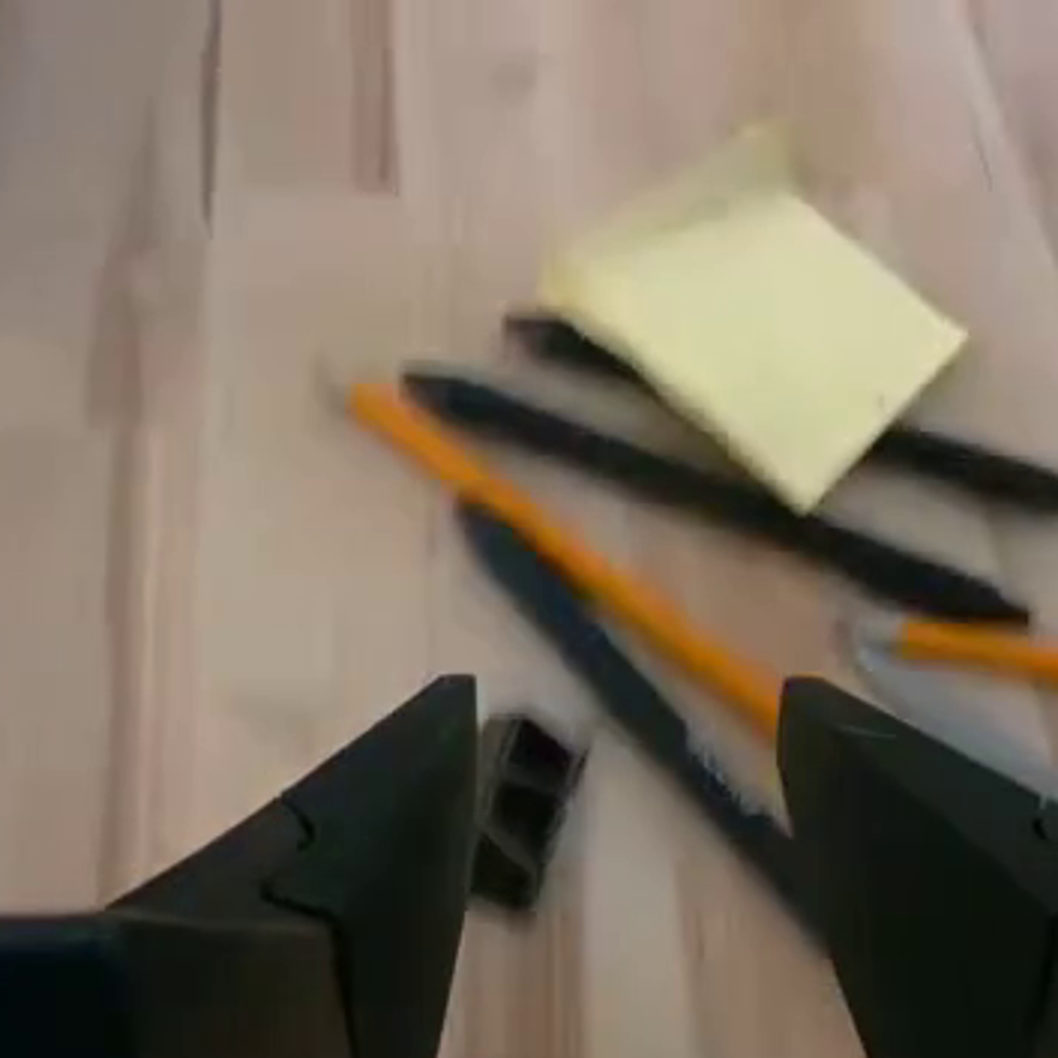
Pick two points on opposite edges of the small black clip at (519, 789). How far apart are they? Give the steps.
True span ≈ 3.6 cm
Opposite edges: (482, 901), (541, 724)
Span in the image = √((541 - 482)² + (901 - 724)²) = 187 px
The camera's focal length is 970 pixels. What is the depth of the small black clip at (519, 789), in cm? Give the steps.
Depth = focal length · true span / span in the image = 970 · 3.6 / 187 = 18.7 cm
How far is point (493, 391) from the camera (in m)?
0.227
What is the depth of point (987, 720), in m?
0.215
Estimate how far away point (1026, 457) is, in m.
0.238
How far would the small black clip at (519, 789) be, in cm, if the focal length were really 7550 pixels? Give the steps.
Depth = focal length · true span / span in the image = 7550 · 3.6 / 187 = 145.3 cm
